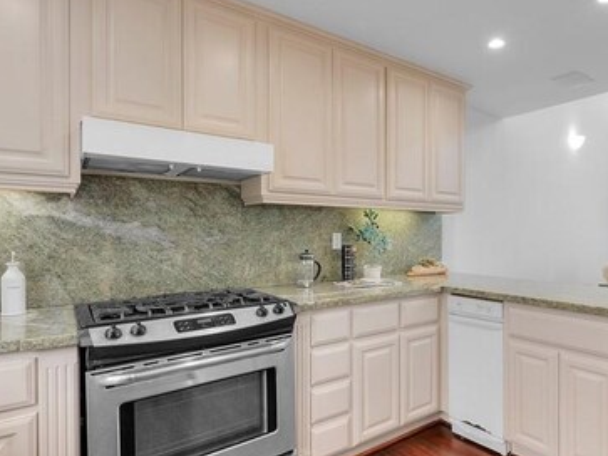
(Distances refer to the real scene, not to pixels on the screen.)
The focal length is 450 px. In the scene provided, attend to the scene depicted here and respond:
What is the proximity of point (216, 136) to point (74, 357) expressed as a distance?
113 centimetres

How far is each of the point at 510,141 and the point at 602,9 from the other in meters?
2.42

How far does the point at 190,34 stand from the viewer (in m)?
2.28

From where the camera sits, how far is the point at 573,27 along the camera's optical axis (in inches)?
90.5

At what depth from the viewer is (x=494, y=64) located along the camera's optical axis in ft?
9.52

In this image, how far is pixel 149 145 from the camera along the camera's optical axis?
2033 millimetres

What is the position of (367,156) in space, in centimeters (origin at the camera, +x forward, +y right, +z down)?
(284, 42, -45)

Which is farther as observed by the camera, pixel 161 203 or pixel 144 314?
pixel 161 203

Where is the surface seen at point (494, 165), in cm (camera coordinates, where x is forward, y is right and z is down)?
(426, 193, -63)

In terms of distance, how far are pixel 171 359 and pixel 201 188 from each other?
3.62 ft

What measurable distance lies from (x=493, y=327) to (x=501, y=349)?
0.12m

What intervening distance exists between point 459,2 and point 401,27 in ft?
1.34

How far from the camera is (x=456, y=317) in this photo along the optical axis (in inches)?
102

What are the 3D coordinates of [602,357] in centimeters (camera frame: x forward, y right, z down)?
(183, 136, 59)

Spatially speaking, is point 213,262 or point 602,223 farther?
point 602,223

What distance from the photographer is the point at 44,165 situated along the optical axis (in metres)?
2.00

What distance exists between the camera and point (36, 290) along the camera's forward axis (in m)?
2.23

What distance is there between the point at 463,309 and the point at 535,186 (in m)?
2.91

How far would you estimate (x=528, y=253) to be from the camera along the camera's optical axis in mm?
4680

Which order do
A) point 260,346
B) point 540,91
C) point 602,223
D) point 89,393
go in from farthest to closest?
1. point 602,223
2. point 540,91
3. point 260,346
4. point 89,393

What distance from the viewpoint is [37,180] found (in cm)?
200

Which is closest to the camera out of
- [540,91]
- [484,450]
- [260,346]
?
[260,346]

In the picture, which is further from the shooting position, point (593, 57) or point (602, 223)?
point (602, 223)
